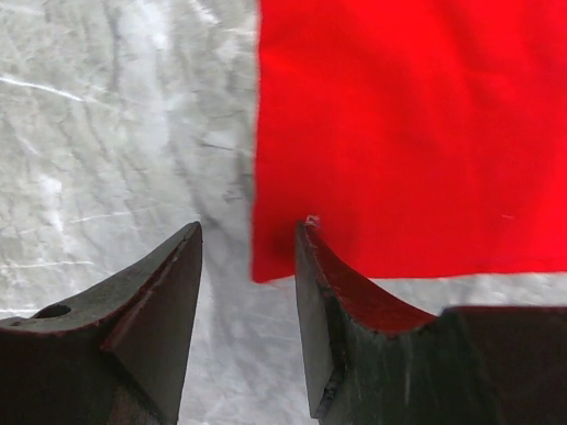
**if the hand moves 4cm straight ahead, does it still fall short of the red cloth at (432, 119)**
No

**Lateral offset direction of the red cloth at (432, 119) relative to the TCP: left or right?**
Right

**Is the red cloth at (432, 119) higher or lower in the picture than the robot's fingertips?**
Higher

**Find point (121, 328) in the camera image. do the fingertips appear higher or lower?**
Higher

